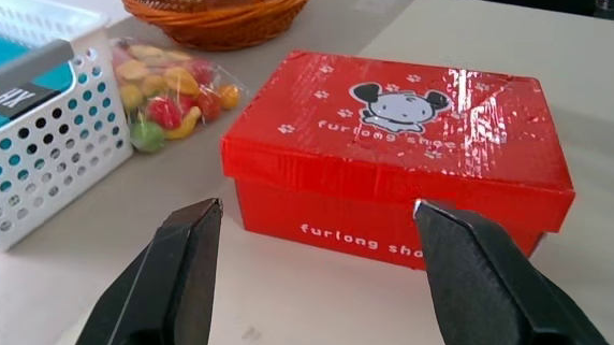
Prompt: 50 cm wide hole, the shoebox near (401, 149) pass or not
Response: yes

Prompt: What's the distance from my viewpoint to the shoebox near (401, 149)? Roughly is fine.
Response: ~26 cm

